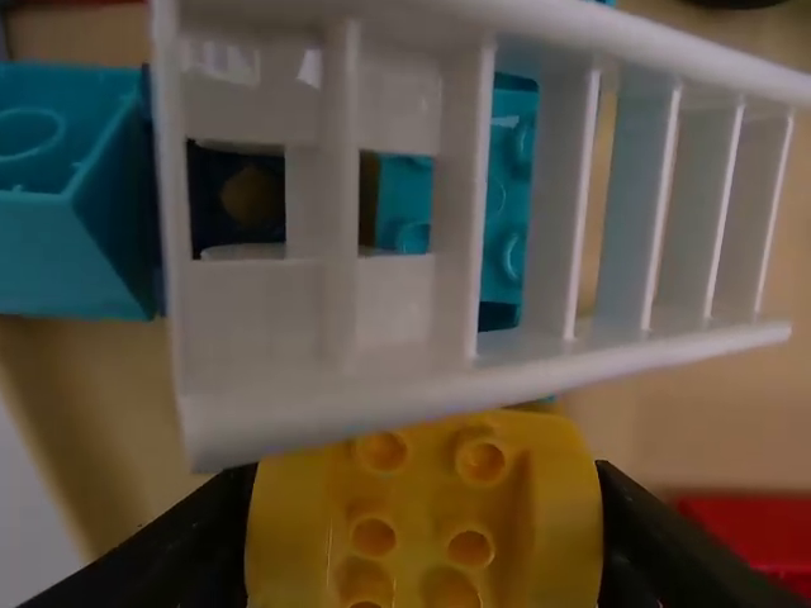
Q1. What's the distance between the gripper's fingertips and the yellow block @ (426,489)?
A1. approx. 2.0 cm

